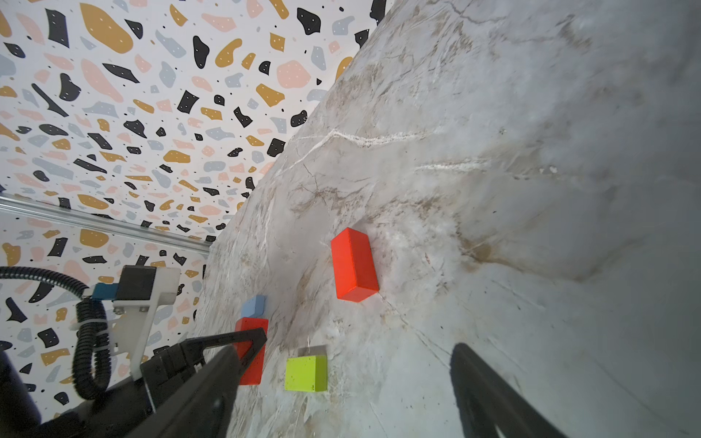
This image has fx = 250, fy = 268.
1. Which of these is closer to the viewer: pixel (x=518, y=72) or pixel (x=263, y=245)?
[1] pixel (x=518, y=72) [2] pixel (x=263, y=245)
1
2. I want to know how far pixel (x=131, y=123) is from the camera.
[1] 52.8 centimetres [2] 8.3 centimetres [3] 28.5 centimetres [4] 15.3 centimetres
1
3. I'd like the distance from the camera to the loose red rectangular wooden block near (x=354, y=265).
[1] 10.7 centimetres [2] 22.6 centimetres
2
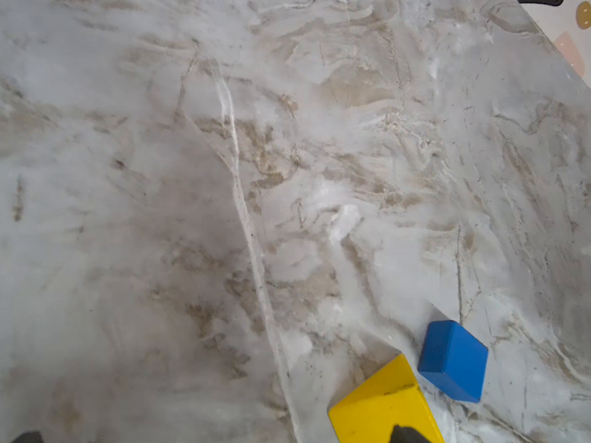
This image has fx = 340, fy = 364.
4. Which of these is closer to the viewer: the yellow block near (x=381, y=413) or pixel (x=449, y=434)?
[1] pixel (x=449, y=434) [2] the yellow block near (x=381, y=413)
2
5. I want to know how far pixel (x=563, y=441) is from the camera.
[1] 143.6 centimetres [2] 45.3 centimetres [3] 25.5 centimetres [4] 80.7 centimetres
3
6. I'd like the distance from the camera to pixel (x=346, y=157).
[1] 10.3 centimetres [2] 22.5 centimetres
2
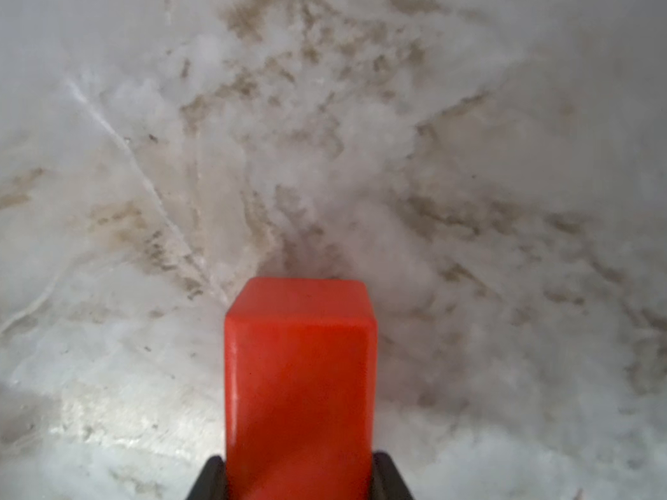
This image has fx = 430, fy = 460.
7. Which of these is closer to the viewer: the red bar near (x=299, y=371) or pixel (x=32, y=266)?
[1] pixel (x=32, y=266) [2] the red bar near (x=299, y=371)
2
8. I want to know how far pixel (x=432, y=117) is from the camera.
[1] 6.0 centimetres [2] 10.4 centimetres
2
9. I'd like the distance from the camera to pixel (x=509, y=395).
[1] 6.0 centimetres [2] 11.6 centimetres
2
